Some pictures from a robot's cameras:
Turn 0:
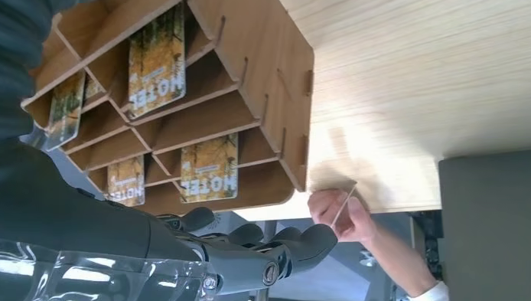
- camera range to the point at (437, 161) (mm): 416
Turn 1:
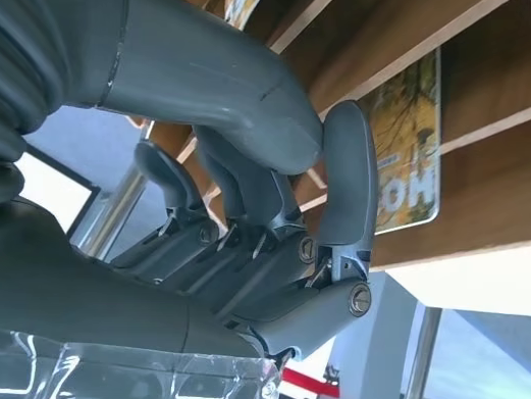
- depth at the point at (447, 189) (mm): 155
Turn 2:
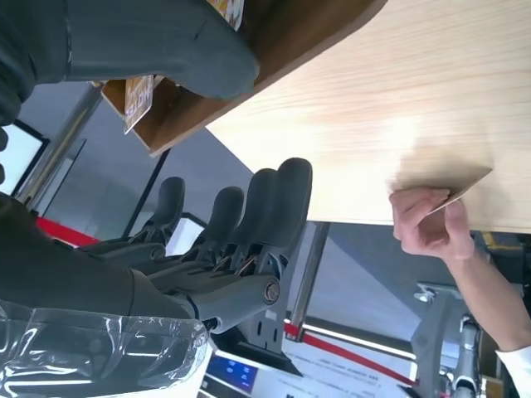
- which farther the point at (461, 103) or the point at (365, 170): point at (365, 170)
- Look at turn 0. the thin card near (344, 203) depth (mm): 483
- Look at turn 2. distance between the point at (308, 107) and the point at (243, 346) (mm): 1041
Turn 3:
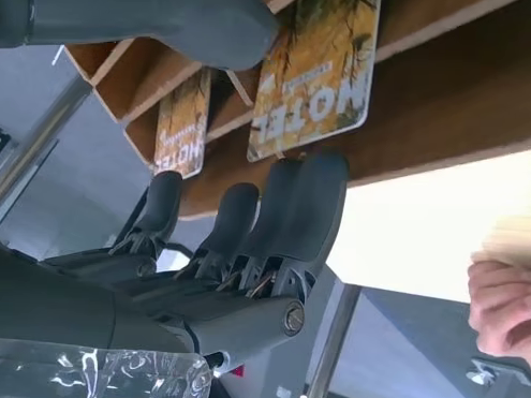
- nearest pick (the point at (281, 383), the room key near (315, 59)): room key near (315, 59)
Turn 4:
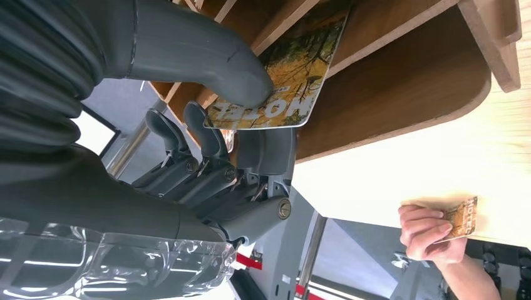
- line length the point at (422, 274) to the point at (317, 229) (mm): 1926
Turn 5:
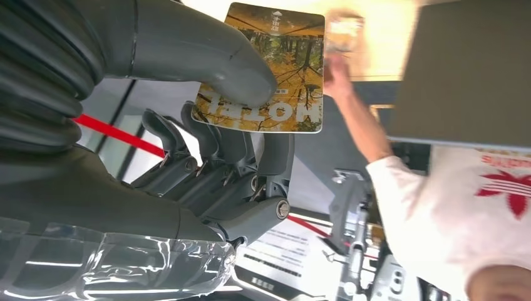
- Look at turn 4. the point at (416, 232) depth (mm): 395
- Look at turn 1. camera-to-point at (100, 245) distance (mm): 1302
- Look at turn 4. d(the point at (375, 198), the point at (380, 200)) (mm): 11
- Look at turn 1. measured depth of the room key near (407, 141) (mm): 135
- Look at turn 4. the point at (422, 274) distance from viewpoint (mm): 3138
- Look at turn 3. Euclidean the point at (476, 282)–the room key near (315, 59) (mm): 357
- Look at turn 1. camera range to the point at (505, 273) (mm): 441
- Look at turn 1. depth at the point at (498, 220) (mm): 126
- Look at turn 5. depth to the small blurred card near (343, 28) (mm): 441
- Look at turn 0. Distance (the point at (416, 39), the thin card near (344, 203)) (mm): 272
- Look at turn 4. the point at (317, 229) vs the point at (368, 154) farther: point at (317, 229)
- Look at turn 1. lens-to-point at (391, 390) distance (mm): 1359
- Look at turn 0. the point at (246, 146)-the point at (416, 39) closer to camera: point at (246, 146)
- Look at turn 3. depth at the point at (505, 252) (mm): 423
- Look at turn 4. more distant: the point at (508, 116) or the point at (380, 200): point at (380, 200)
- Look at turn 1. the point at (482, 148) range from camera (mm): 150
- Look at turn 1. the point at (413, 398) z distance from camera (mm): 1781
